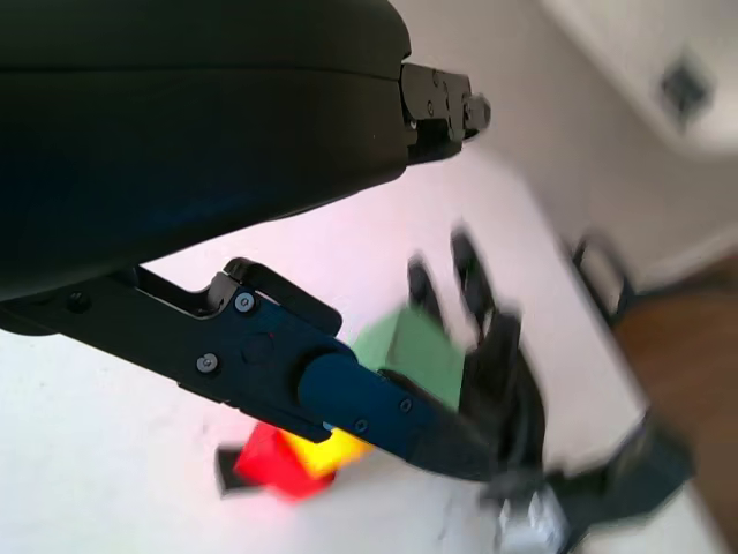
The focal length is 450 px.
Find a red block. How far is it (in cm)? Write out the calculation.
Pixel: (268, 461)
Opposite edges: (244, 445), (327, 486)
Apparent size = √((327 - 244)² + (486 - 445)²) = 93 px
Actual size ≈ 5.7 cm
Depth = focal length × actual size / apparent size = 450 × 5.7 / 93 = 27.6 cm
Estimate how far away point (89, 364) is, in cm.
24.7
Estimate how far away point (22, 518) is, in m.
0.20
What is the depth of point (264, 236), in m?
0.36
